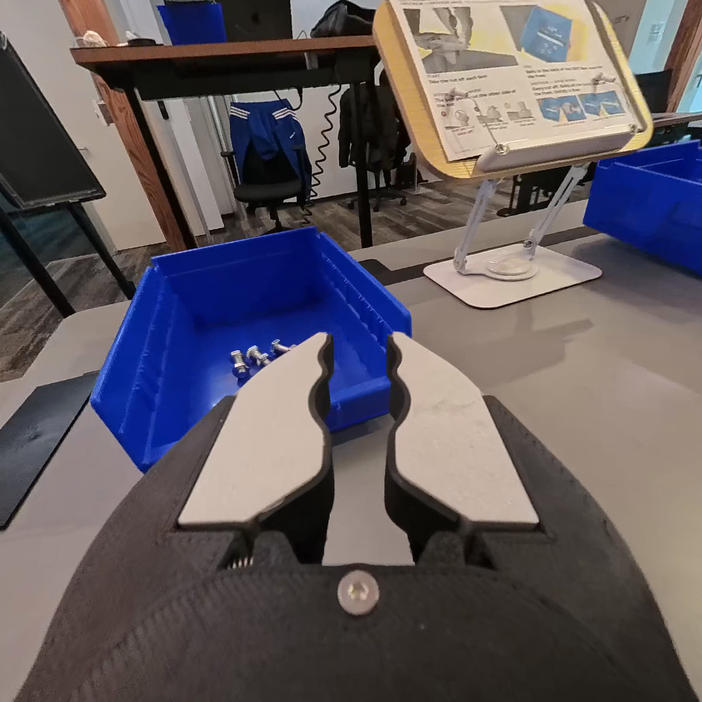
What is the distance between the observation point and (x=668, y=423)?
25.8 cm

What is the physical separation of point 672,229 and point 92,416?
751mm

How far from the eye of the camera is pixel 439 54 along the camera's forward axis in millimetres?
388

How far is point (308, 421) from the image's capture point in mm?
85

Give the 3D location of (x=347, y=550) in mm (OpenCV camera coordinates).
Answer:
(-2, 131, 209)

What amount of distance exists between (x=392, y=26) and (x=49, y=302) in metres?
3.26

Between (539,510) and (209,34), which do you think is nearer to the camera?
(539,510)

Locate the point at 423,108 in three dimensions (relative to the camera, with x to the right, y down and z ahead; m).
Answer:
(0.081, -0.264, 0.372)

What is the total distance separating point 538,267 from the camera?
0.50 m

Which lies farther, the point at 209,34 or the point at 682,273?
the point at 209,34

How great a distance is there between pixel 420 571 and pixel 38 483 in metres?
0.37

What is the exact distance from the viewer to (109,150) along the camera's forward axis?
3192mm

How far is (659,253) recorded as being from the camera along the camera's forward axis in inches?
18.57

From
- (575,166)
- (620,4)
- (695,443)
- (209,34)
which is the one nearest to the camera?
(695,443)

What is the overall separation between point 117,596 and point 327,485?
3.9cm

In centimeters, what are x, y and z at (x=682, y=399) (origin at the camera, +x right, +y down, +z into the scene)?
(29.1, 4.5, 27.6)

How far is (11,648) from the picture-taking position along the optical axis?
18.8 cm

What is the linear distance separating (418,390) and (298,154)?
314.5cm

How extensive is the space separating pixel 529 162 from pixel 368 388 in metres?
0.33

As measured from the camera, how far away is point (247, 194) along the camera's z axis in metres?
2.59

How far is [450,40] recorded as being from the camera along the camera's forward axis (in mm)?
394

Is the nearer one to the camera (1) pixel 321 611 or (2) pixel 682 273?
(1) pixel 321 611

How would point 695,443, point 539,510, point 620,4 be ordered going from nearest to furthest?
point 539,510
point 695,443
point 620,4
